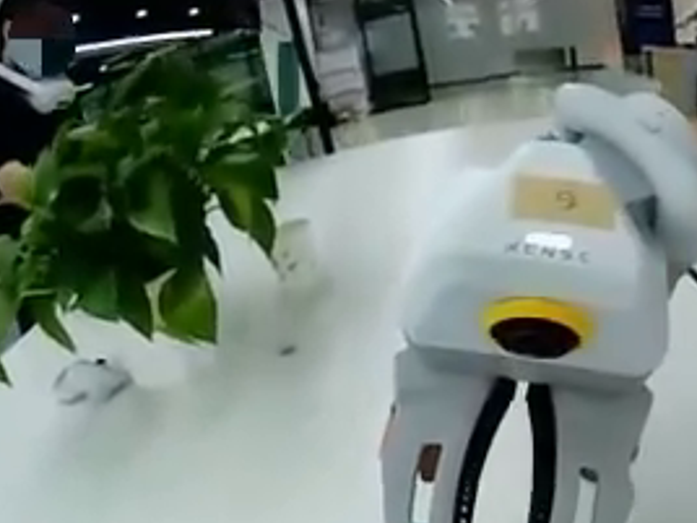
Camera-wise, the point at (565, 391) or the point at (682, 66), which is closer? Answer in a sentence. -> Of the point at (565, 391) and the point at (682, 66), the shallower in depth is the point at (565, 391).
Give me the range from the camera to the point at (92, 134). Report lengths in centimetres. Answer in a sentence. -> Relative to the camera, the point at (92, 134) sits at a depth of 52 centimetres.
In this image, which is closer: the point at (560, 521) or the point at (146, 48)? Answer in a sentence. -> Of the point at (560, 521) and the point at (146, 48), nearest the camera position is the point at (560, 521).
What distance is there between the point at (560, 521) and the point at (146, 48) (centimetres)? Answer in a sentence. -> Measured point to point, the point at (560, 521) and the point at (146, 48) are 623 centimetres apart.
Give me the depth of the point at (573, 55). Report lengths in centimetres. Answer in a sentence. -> The camera sees the point at (573, 55) at a depth of 572 centimetres.
